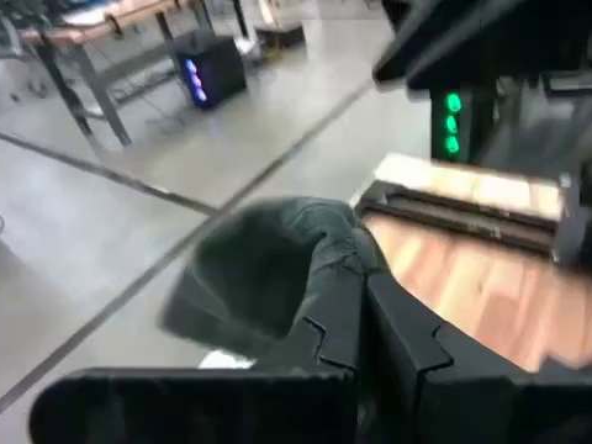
Does pixel (x=489, y=110) appear closer to the camera than pixel (x=355, y=56) in this picture? Write 1 for yes and 0 for no. -> 1
Of the two, pixel (x=308, y=215) and pixel (x=301, y=342), which one is farther back? -> pixel (x=308, y=215)
What's the depth of pixel (x=296, y=46) in this frame? Round it. Spell it out. -> four hundred twenty-four centimetres
Give me the range from the camera to pixel (x=407, y=106). Round it. Spell it out. -> two hundred eighty-one centimetres
Under 700 centimetres from the camera, pixel (x=174, y=68)? Write 1 for yes and 0 for no. -> 1
